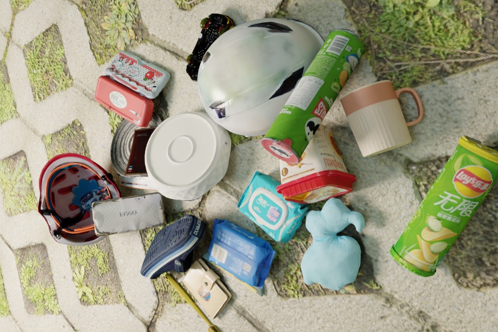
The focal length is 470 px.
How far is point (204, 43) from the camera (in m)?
0.994
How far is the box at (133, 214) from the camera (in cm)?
110.9
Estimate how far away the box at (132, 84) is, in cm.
116.8
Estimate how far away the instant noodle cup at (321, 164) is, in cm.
83.2
